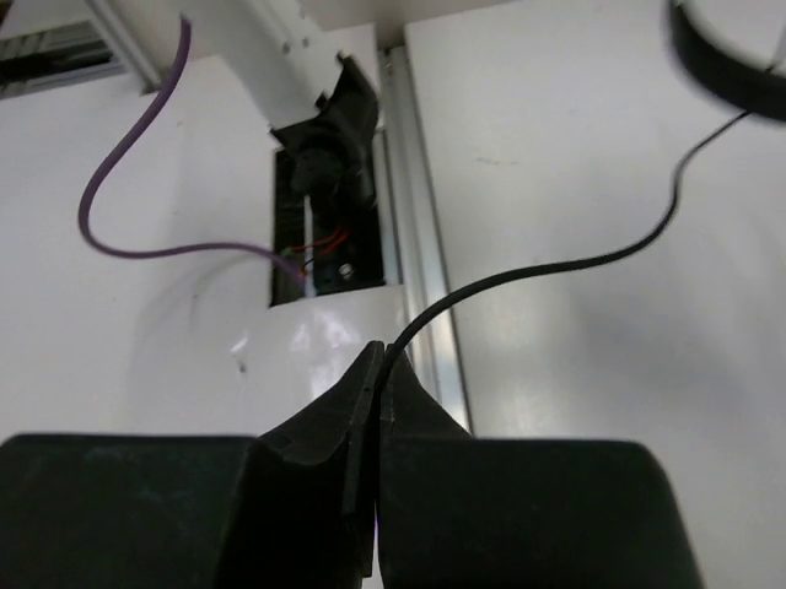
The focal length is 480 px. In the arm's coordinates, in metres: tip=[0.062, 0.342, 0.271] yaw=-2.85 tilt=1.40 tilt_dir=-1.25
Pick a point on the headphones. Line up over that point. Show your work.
Headphones: pixel (749, 86)
Spot straight below the gripper: (445, 481)
Error right in the picture ≈ 0.149 m
Error up in the picture ≈ 0.118 m
Picture right, in the arm's axes = (cos(yaw), sin(yaw)) = (cos(-2.85), sin(-2.85)) = (-0.958, -0.287)
Picture up, in the arm's axes = (-sin(yaw), cos(yaw)) = (0.287, -0.958)
Move = error right × picture right + error up × picture up = 0.149 × (-0.958, -0.287) + 0.118 × (0.287, -0.958) = (-0.109, -0.156) m
Target = tip + move = (0.062, 0.342) + (-0.109, -0.156) = (-0.047, 0.186) m
Length of the move = √((-0.109)² + (-0.156)²) = 0.190 m
Lined up already (within 0.02 m)? 0.190 ≥ 0.02, so no
